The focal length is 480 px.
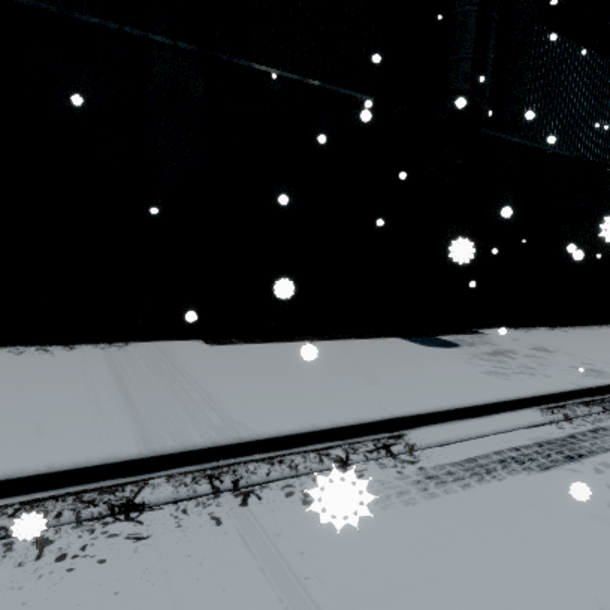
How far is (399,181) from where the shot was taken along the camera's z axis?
34.5 feet

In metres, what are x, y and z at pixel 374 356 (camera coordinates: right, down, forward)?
(1.26, 0.93, 8.35)

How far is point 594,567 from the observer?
3274 millimetres

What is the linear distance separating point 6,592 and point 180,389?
3111 millimetres

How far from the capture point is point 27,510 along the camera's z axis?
12.1 ft

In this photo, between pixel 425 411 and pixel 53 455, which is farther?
pixel 425 411

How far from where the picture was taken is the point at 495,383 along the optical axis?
7.08 meters

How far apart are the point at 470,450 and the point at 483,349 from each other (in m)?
4.84

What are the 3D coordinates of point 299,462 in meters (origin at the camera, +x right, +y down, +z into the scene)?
(-0.03, 1.53, 4.60)

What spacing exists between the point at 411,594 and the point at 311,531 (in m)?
0.90

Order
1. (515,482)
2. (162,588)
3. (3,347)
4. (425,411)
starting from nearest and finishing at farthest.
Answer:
(162,588), (515,482), (425,411), (3,347)

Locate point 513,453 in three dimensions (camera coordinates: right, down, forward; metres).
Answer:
(2.37, 1.69, 5.16)

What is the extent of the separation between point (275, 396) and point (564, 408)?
419cm

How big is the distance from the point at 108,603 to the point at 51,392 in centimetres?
335

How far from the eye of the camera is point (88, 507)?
375cm

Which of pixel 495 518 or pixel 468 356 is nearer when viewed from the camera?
pixel 495 518

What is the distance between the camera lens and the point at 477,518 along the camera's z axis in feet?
12.8

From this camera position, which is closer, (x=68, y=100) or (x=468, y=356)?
(x=68, y=100)

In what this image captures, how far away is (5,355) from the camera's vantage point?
23.4ft

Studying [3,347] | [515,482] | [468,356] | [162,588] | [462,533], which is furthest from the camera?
[468,356]

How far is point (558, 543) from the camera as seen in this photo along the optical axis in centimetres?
355

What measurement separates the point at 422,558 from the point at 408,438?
1.99 metres

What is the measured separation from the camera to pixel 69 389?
5819mm
